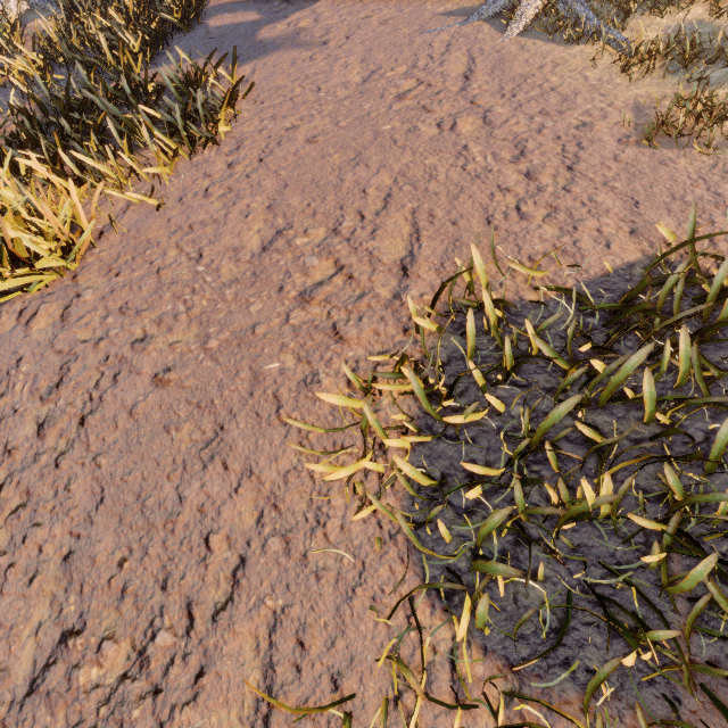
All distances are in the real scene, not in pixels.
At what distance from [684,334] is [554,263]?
1771 millimetres

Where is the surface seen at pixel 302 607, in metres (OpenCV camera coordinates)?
(-0.50, 1.97, 2.95)

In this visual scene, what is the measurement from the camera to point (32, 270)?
5332 mm

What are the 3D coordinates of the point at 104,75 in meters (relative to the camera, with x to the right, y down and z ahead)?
(-7.03, -7.80, 9.84)

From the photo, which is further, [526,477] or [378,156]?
[378,156]

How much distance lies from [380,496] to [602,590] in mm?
1794

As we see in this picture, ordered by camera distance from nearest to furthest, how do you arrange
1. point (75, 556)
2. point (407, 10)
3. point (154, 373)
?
point (75, 556), point (154, 373), point (407, 10)

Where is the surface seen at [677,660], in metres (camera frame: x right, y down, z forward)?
(2.07, 1.96, 2.41)

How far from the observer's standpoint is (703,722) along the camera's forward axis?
7.56 ft

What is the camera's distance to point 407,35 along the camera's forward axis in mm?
8320

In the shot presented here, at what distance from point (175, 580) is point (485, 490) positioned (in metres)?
2.86

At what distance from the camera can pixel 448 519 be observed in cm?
312

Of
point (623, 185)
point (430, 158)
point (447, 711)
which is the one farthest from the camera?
point (430, 158)

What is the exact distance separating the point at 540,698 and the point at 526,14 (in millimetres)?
10619

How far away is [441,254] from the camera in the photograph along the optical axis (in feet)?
15.4

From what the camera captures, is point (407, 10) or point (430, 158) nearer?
point (430, 158)

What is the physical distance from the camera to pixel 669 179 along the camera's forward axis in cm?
479

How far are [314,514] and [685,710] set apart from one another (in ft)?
9.32

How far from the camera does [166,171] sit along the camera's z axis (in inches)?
250

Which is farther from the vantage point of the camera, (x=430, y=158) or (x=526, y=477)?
(x=430, y=158)

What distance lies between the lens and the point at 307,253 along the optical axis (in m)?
5.06

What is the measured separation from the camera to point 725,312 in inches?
129

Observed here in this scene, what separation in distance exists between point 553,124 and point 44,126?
1086cm
